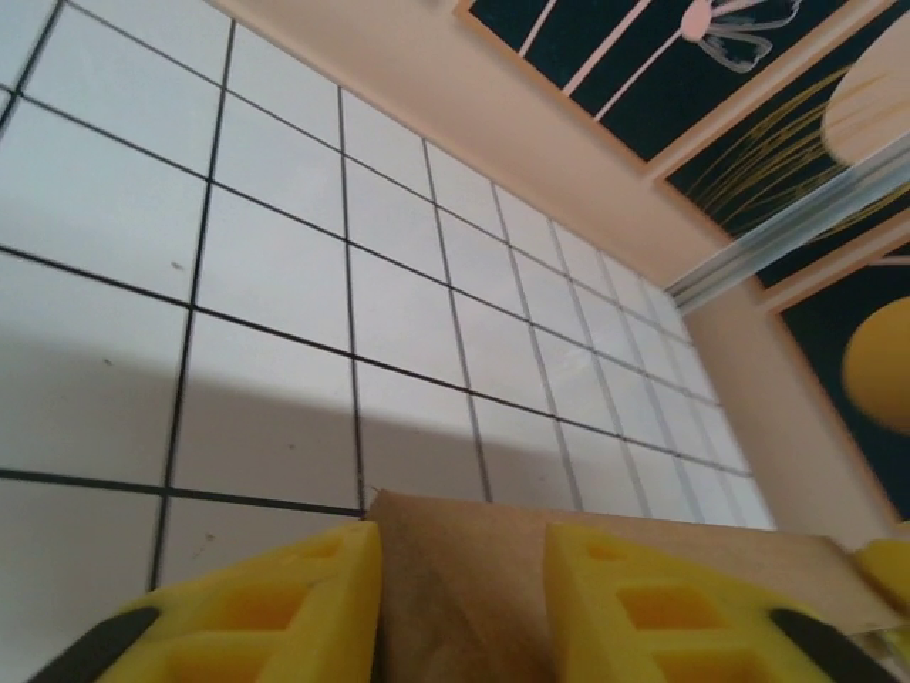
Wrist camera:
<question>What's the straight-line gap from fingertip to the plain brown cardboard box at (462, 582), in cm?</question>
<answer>0.6 cm</answer>
